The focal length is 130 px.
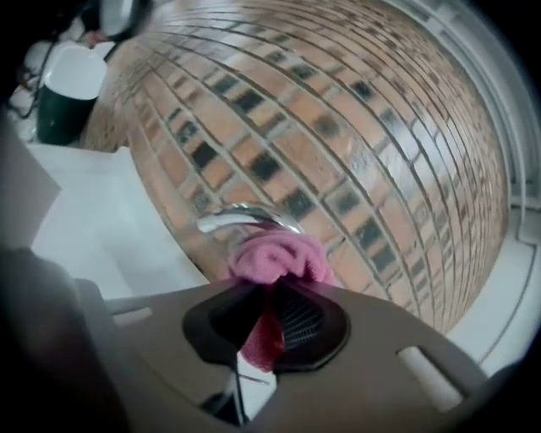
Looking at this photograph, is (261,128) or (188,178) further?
(188,178)

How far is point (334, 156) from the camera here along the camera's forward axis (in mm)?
172

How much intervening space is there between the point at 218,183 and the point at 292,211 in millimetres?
130

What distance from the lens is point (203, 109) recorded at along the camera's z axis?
7.34 inches

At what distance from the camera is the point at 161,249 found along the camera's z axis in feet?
0.658

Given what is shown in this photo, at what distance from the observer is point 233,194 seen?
0.200m

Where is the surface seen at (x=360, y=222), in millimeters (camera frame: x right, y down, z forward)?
(143, 14, 179)

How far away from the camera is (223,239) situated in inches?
8.45

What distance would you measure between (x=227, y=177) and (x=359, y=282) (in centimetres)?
30.3

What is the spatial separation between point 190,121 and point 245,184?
180 millimetres

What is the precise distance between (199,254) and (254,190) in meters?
0.165

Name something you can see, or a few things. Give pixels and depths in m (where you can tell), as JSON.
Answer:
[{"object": "pink cloth", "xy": [279, 258]}, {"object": "chrome faucet", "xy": [241, 221], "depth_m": 0.108}]

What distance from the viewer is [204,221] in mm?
112

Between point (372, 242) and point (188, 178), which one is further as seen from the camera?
point (188, 178)

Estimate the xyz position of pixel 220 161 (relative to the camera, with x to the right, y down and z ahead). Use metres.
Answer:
(-0.085, -0.087, 0.196)

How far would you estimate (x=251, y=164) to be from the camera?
0.190m

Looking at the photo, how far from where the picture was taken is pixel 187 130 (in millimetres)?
196
